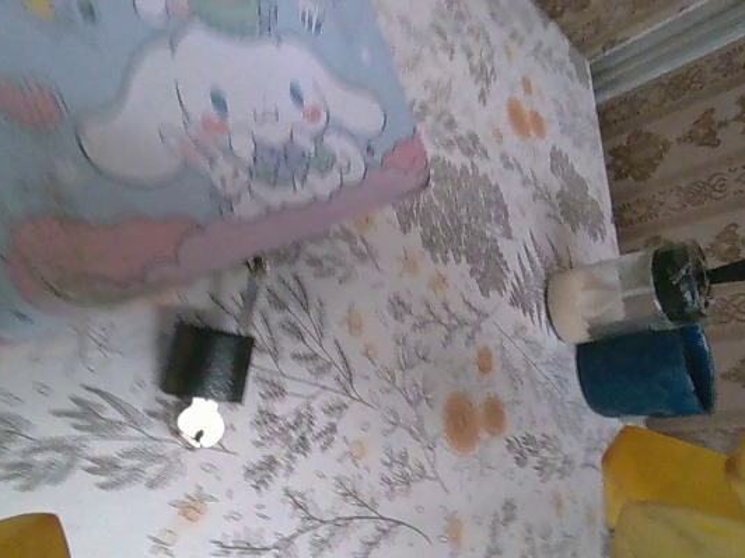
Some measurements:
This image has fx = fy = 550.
**Question:** Starting from the centre of the picture, which direction leads away from the blue cup, left or right?
A. left B. right
**Answer:** A

**Question:** Put a dot at the midpoint of the blue cup and the small silvery key at (199,421): is the blue cup to the dot's right or left?
A. left B. right
**Answer:** B

**Question:** If the robot's rightward approach in the camera view was meant to end in line with the padlock, which error did it make, overshot or stopped short?
A. overshot B. stopped short
**Answer:** A

**Question:** If the gripper were directly over the small silvery key at (199,421) but should be over the dark-lidded jar, which way should it shift to correct the error, right or left?
A. right B. left
**Answer:** A

**Question:** Would the camera flash's light be weaker by the time it reached the dark-lidded jar than at the small silvery key at (199,421)?
A. yes B. no
**Answer:** A

**Question:** If objects in the photo were listed from top to bottom, which of the dark-lidded jar or the small silvery key at (199,421) would come earlier?
A. the dark-lidded jar B. the small silvery key
**Answer:** A

